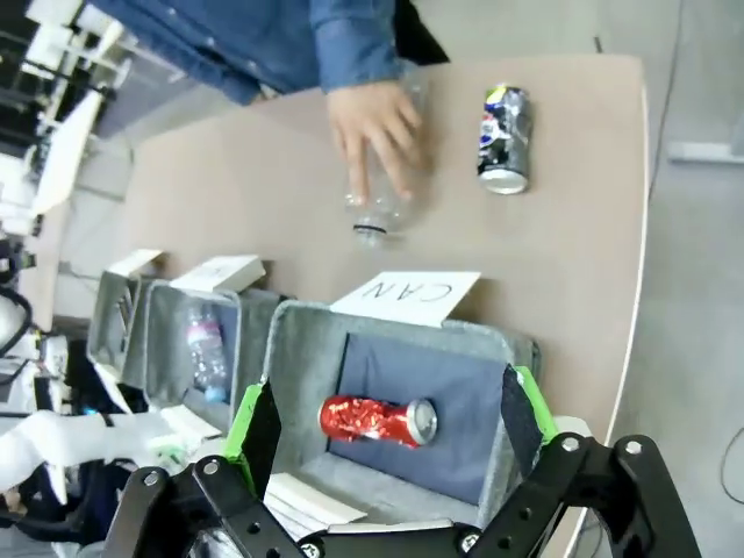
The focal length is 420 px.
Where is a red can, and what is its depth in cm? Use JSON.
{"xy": [378, 422], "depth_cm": 43.8}
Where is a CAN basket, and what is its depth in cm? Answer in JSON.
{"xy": [305, 342], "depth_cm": 51.9}
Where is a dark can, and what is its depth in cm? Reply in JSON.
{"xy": [502, 138], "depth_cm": 41.1}
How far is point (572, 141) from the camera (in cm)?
40.9
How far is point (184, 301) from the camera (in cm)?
71.8
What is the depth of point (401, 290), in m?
0.429
